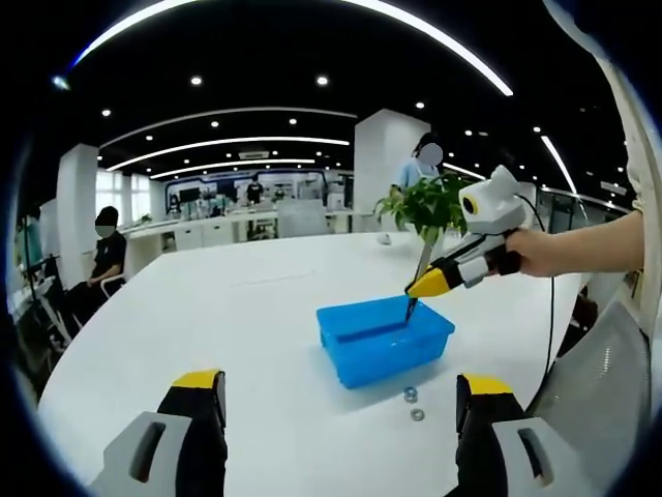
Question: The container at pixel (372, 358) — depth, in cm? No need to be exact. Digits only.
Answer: 23

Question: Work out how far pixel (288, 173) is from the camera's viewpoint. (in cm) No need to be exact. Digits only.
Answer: 469

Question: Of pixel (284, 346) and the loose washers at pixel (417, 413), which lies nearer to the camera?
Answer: loose washers at pixel (417, 413)

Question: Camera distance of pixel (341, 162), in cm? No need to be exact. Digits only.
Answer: 485

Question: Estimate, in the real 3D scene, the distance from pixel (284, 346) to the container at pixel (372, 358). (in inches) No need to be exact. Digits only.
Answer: 6

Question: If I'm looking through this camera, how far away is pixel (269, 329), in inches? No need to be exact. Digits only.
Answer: 14

